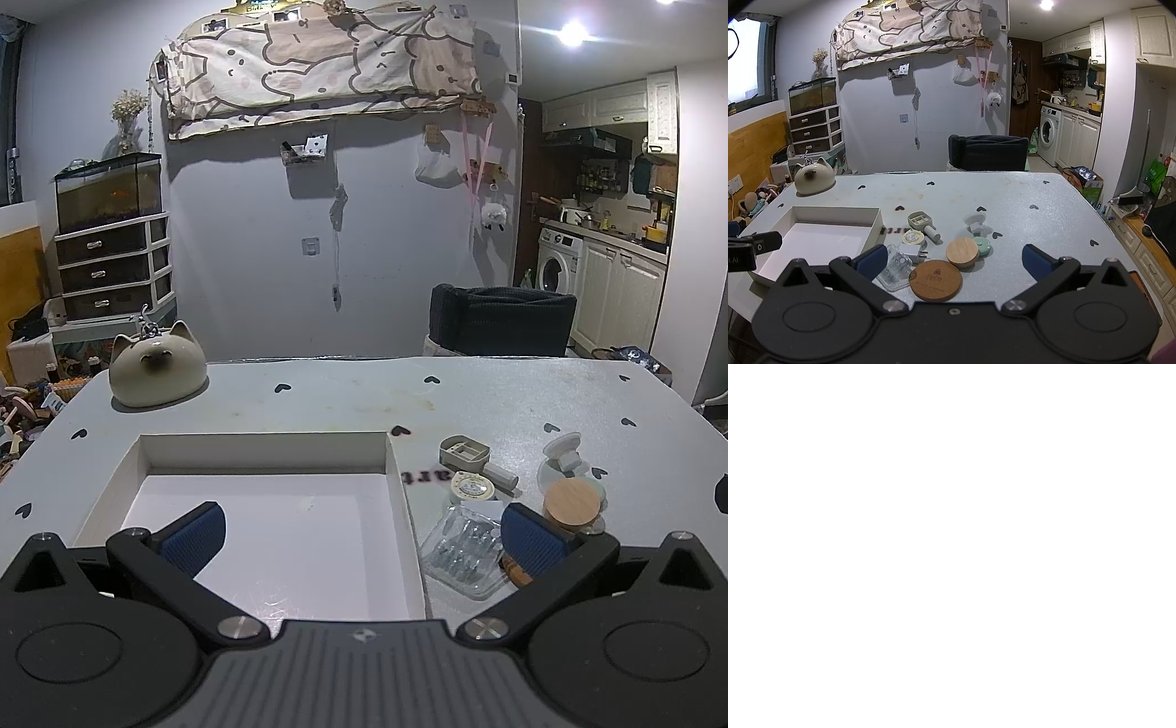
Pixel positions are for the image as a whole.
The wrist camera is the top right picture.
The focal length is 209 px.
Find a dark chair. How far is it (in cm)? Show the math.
Location: (987, 153)
Opposite edges: (948, 153), (1027, 153)
Size in the image = 1027 - 948 = 79 px
True size ≈ 37.1 cm
Distance = focal length * true size / size in the image = 209 * 37.1 / 79 = 98.2 cm
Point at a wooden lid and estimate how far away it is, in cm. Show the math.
Location: (962, 251)
Opposite edges: (948, 260), (977, 245)
Size in the image = sqrt((977 - 948)^2 + (260 - 245)^2) = 33 px
True size ≈ 6.6 cm
Distance = focal length * true size / size in the image = 209 * 6.6 / 33 = 41.8 cm
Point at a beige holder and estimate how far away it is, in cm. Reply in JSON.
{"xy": [920, 220], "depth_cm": 52.5}
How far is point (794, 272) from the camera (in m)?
0.064
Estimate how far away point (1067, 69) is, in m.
2.467
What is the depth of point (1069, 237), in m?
0.458
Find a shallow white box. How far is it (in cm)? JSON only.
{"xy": [812, 214], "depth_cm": 50.2}
